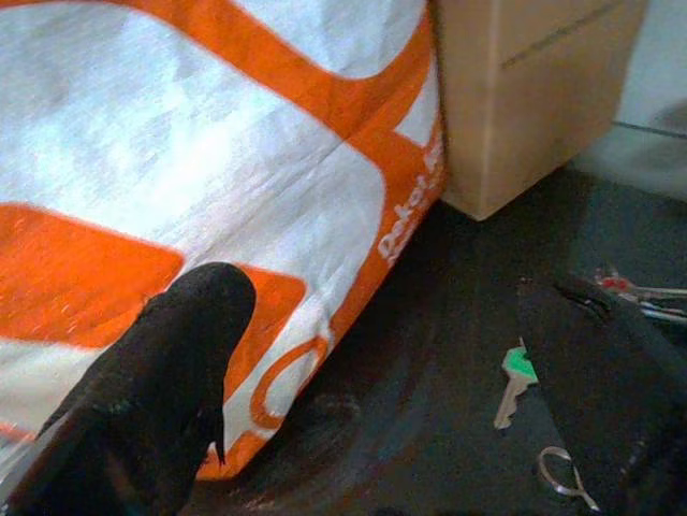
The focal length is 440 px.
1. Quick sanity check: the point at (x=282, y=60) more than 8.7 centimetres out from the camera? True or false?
True
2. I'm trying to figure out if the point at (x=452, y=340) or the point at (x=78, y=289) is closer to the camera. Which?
The point at (x=78, y=289)
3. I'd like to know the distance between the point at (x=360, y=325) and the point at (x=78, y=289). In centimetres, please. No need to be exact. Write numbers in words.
Nineteen centimetres
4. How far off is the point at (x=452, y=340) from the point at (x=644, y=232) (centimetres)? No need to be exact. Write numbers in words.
Seventeen centimetres
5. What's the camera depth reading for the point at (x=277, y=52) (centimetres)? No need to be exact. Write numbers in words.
Sixteen centimetres
